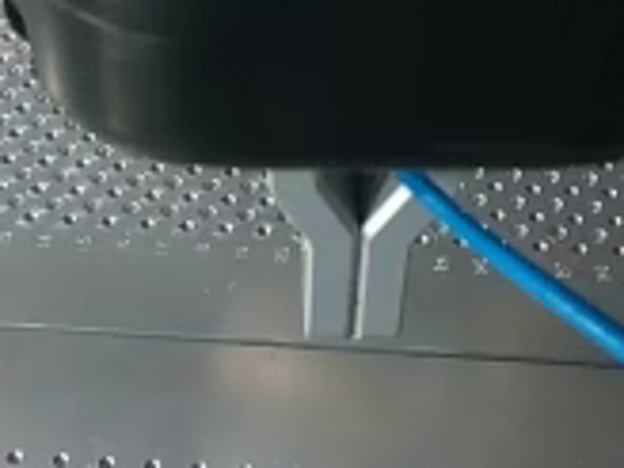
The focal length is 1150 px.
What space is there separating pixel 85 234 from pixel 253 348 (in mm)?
110

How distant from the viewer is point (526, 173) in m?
0.63

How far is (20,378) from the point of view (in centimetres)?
52.0

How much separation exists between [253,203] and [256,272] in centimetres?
4.7

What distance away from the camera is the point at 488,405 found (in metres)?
0.53

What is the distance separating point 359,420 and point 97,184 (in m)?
0.19

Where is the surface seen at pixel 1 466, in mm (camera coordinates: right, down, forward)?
(-133, 100, 490)

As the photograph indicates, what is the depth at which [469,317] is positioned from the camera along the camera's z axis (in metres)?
0.56

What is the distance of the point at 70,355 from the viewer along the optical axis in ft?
1.74

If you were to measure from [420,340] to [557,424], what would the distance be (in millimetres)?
73

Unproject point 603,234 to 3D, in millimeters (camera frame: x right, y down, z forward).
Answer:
(149, 0, 598)

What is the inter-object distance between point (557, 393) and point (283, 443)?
0.421 feet

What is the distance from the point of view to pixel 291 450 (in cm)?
50.4

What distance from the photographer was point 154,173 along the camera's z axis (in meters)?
0.61

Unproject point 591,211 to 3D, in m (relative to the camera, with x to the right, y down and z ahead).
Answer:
(0.145, -0.012, 0.608)

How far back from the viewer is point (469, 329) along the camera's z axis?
552mm

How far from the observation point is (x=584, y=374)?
0.54m

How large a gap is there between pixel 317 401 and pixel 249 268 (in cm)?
8.3
